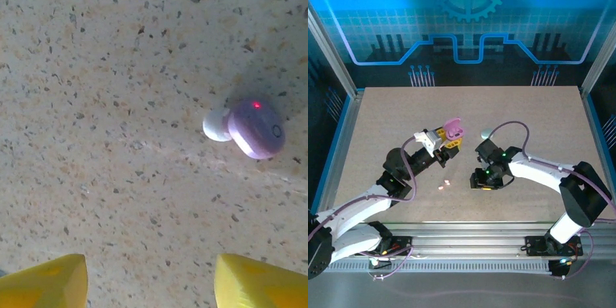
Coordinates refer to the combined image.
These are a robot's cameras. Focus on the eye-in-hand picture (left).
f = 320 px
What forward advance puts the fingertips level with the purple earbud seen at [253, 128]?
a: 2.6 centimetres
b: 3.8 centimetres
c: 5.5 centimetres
a
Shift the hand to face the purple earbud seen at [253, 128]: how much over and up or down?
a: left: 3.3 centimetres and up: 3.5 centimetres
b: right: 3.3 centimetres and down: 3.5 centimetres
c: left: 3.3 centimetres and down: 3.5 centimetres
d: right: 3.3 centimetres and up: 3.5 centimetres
d
